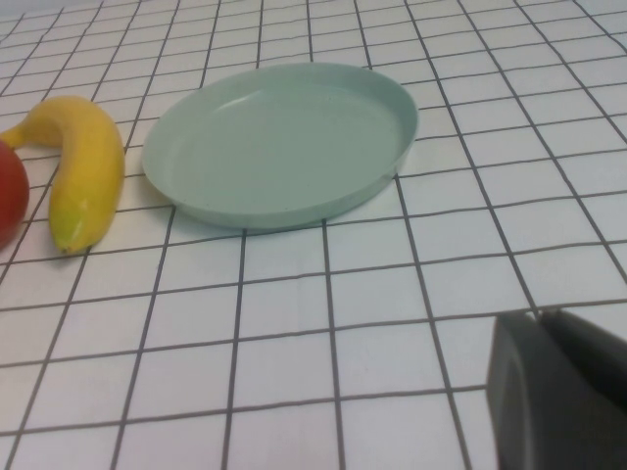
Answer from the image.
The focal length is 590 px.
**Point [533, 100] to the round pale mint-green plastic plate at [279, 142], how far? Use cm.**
My estimate is 17.2 cm.

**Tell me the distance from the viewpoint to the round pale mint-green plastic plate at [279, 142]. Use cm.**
About 39.5 cm.

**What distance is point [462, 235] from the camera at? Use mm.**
Roughly 312 mm from the viewpoint.

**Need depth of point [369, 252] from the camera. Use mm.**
Close to 312 mm.

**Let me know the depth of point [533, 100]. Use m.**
Around 0.397 m.

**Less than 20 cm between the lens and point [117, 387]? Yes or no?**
no

